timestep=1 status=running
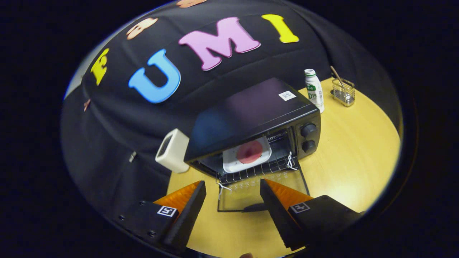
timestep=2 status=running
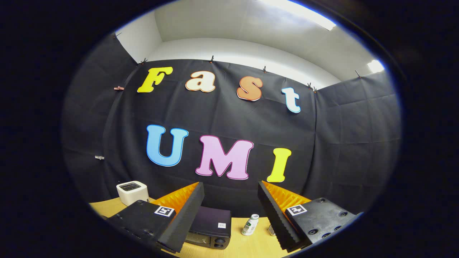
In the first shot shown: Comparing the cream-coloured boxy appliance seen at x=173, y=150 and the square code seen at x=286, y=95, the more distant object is the cream-coloured boxy appliance.
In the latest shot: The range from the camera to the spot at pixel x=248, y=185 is 0.78 m.
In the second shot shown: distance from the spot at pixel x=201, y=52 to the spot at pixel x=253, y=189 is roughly 1.71 m
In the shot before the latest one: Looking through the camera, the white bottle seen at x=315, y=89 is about 0.30 m away.
